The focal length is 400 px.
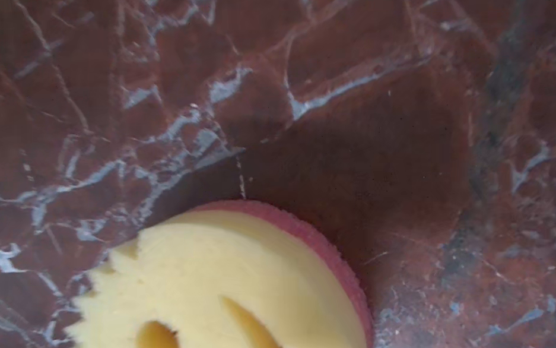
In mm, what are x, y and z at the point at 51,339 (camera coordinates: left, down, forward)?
(102, 72, 190)

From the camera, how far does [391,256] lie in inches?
5.46

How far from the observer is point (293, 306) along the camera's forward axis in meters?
0.113

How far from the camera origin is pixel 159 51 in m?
0.158

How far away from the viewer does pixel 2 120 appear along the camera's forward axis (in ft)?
0.602

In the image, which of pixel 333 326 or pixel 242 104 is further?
pixel 242 104

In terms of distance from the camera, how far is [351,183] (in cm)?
14.1

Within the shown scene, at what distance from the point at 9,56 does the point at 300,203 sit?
130 mm

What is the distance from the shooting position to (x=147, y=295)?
0.128m

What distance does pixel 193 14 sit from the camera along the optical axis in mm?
153

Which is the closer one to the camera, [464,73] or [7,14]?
[464,73]

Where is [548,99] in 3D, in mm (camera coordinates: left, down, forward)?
(-85, -22, 119)

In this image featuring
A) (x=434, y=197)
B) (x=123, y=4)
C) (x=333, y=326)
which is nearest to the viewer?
(x=333, y=326)

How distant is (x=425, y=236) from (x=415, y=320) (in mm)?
30

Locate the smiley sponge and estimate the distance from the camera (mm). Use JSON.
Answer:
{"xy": [221, 347], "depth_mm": 121}

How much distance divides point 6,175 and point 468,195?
0.188 meters

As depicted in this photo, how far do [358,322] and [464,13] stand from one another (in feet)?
0.316

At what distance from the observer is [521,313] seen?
12.6 centimetres
